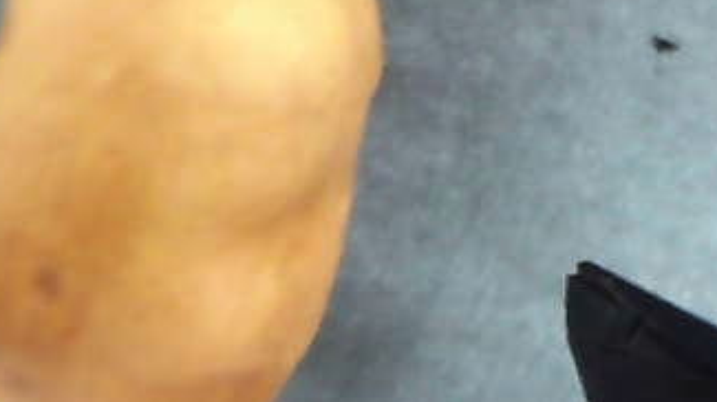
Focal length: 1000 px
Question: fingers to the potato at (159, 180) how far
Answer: 1.9 centimeters

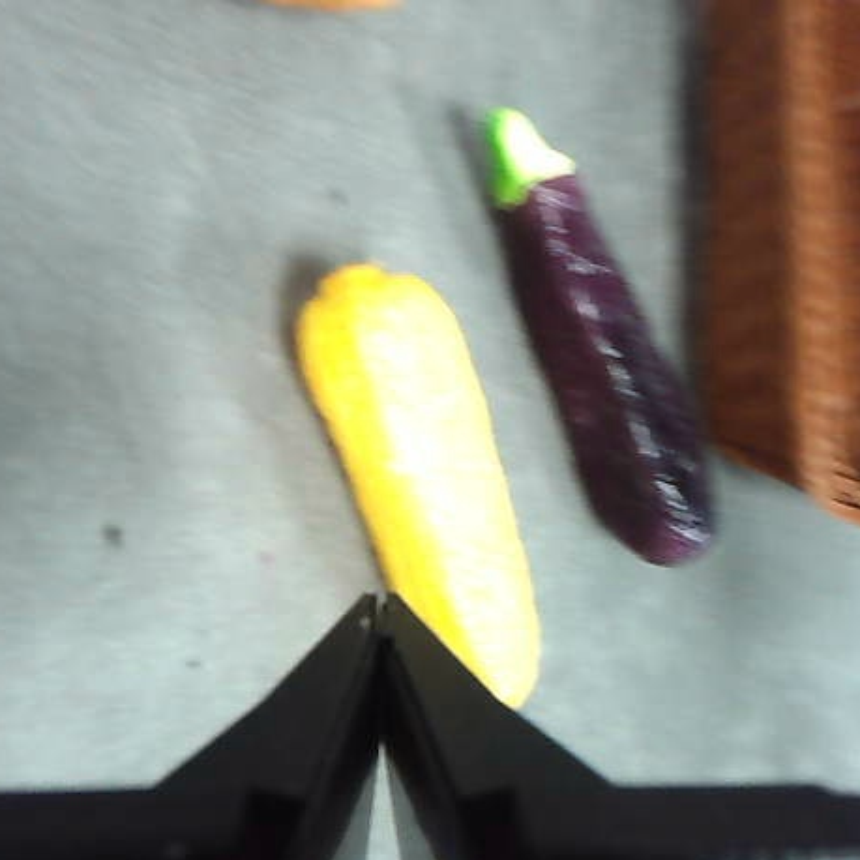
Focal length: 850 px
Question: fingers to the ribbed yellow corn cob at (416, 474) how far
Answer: 9.6 centimeters

